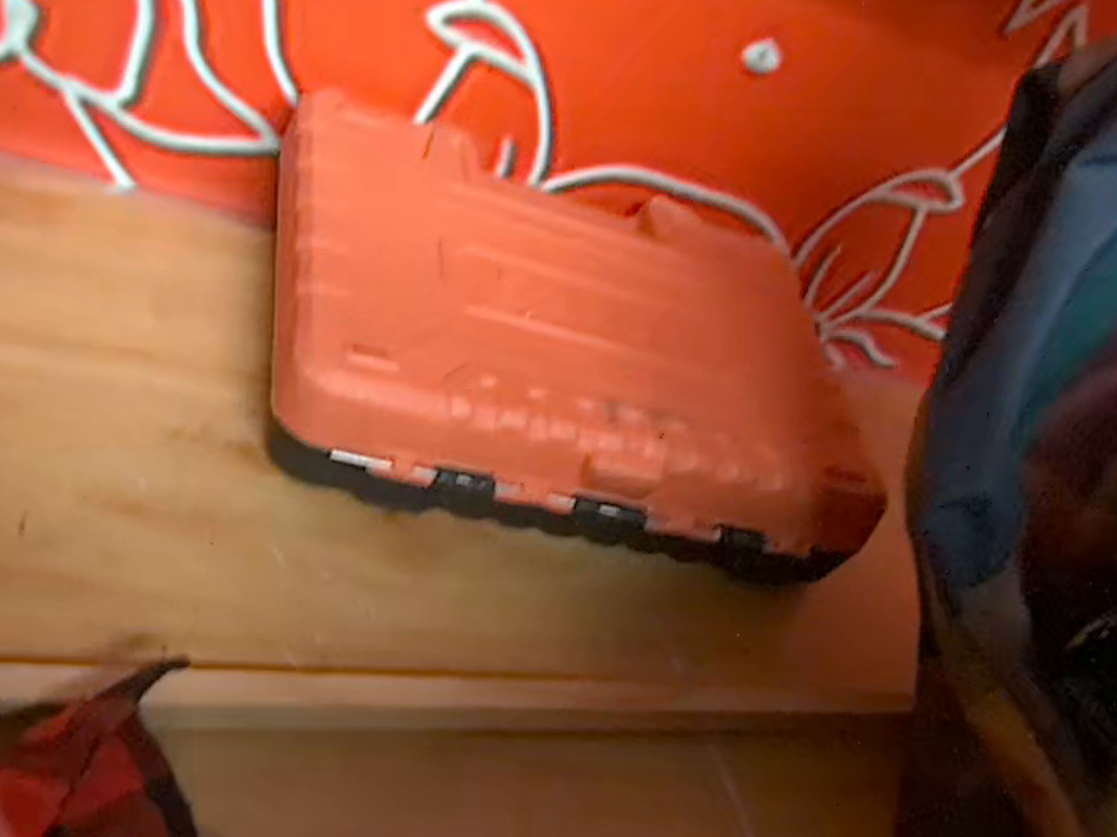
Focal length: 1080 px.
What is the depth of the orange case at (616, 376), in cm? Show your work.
Physical span ≈ 26.9 cm
Edges: (274, 274), (867, 452)
Apparent span = sqrt((867 - 274)^2 + (452 - 274)^2) = 619 px
Depth = focal length * physical span / apparent span = 1080 * 26.9 / 619 = 46.9 cm
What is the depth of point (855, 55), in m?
0.535
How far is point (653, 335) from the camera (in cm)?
47.8
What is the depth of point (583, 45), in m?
0.504
